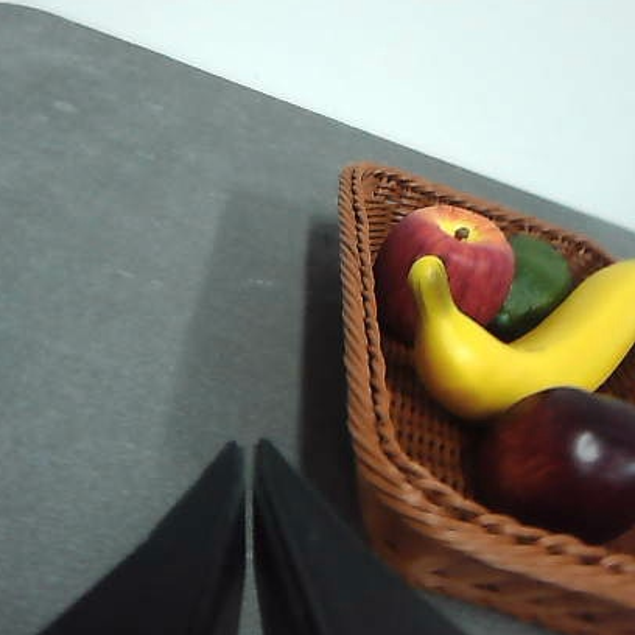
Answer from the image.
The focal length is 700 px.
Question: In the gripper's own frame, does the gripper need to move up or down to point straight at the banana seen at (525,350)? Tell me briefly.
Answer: Shift down.

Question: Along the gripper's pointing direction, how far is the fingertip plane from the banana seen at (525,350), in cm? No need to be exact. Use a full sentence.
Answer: To be level with the banana seen at (525,350), the gripper must still advance 20 cm.

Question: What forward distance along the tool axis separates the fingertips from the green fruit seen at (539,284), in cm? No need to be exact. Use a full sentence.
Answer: The forward offset of the green fruit seen at (539,284) from the gripper's fingertips along the approach axis is 26 cm.

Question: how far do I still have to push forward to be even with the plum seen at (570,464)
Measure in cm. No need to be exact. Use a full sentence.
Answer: The gripper's remaining advance to be level with the plum seen at (570,464) is 12 cm.

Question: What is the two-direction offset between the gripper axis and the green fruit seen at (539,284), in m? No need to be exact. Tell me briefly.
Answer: You'd move 0.16 m to the right and 0.06 m down.

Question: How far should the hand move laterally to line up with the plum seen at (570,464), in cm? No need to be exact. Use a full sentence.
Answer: Seen from the wrist camera, the plum seen at (570,464) is offset from the fingertips by 12 cm to the right.

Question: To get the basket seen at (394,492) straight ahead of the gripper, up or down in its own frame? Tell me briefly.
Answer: Move the gripper down.

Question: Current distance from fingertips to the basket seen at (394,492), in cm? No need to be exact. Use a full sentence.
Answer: Right now, the basket seen at (394,492) is 11 cm from the gripper tips.

